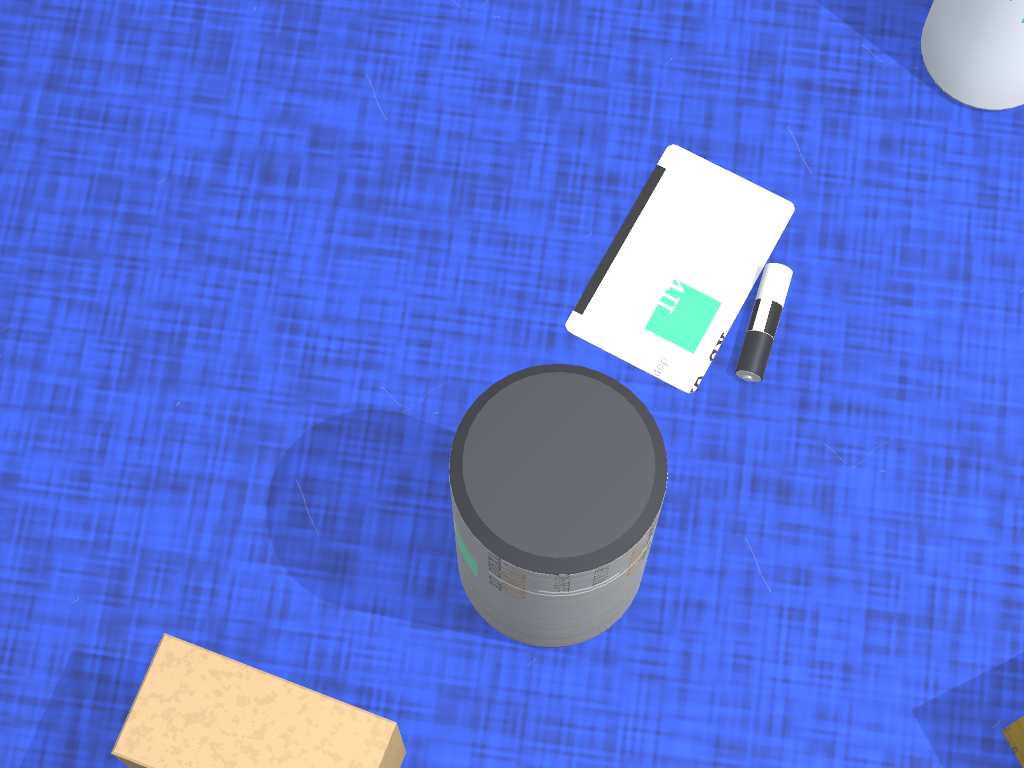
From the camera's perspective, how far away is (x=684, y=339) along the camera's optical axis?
0.762m

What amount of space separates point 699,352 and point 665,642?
10.9cm

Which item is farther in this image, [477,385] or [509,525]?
[477,385]

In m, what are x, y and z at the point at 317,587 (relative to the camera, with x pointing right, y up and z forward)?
(-0.069, -0.072, 0.733)

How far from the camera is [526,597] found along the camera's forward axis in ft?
2.138

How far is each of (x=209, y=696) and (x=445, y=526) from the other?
0.401ft

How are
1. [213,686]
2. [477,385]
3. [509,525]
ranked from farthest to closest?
[477,385] → [213,686] → [509,525]

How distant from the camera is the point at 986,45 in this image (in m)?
0.745

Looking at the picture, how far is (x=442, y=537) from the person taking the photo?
73.9 centimetres

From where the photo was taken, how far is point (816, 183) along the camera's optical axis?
782mm

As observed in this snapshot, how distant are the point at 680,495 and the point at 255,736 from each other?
0.184 meters

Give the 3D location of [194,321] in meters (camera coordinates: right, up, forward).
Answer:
(-0.117, 0.023, 0.765)

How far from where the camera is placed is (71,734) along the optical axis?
717mm

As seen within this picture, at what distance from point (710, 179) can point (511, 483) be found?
0.209 meters

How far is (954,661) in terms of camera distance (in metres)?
0.726

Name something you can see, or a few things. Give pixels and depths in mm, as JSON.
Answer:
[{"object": "card", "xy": [680, 268], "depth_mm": 771}]

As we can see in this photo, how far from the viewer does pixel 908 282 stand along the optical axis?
770mm

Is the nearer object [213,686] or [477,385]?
[213,686]
